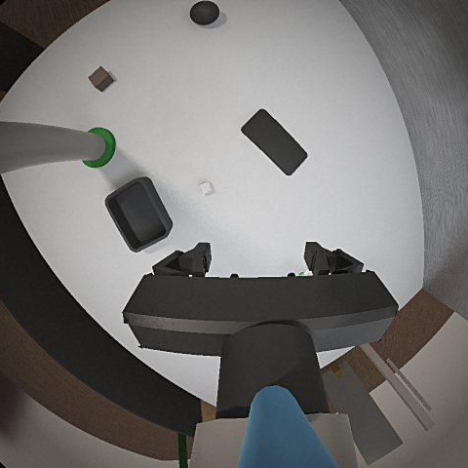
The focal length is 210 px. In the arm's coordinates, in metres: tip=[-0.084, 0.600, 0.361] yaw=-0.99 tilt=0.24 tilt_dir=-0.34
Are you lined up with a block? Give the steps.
Block: pixel (205, 187)
Spot straight below the gripper: (223, 197)
Gap right in the picture ≈ -0.039 m
Gap up in the picture ≈ 0.026 m
Picture right, in the arm's axes = (cos(yaw), sin(yaw)) = (cos(-0.99), sin(-0.99)) = (0.549, -0.836)
Picture up, in the arm's axes = (-sin(yaw), cos(yaw)) = (0.836, 0.549)
Move = gap right × picture right + gap up × picture up = -0.039 × (0.549, -0.836) + 0.026 × (0.836, 0.549) = (0.000, 0.047) m
Target = tip + move = (-0.084, 0.600) + (0.000, 0.047) = (-0.084, 0.647) m
Distance to move = √(0.000² + 0.047²) = 0.047 m
Lined up (within 0.02 m)? 0.047 ≥ 0.02, so no
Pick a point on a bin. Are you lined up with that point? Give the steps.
Bin: pixel (138, 214)
Spot straight below the gripper: (223, 197)
Gap right in the picture ≈ -0.192 m
Gap up in the picture ≈ -0.022 m
Picture right, in the arm's axes = (cos(yaw), sin(yaw)) = (cos(-0.99), sin(-0.99)) = (0.549, -0.836)
Picture up, in the arm's axes = (-sin(yaw), cos(yaw)) = (0.836, 0.549)
Move = gap right × picture right + gap up × picture up = -0.192 × (0.549, -0.836) + (-0.022) × (0.836, 0.549) = (-0.124, 0.148) m
Target = tip + move = (-0.084, 0.600) + (-0.124, 0.148) = (-0.208, 0.748) m
Distance to move = √((-0.124)² + 0.148²) = 0.193 m
Lined up (within 0.02 m)? 0.193 ≥ 0.02, so no
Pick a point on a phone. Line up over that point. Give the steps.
Phone: pixel (274, 141)
Spot straight below the gripper: (223, 197)
Gap right in the picture ≈ 0.112 m
Gap up in the picture ≈ 0.123 m
Picture right, in the arm's axes = (cos(yaw), sin(yaw)) = (cos(-0.99), sin(-0.99)) = (0.549, -0.836)
Picture up, in the arm's axes = (-sin(yaw), cos(yaw)) = (0.836, 0.549)
Move = gap right × picture right + gap up × picture up = 0.112 × (0.549, -0.836) + 0.123 × (0.836, 0.549) = (0.164, -0.026) m
Target = tip + move = (-0.084, 0.600) + (0.164, -0.026) = (0.080, 0.574) m
Distance to move = √(0.164² + (-0.026)²) = 0.166 m
Already lined up (within 0.02 m)? 0.166 ≥ 0.02, so no
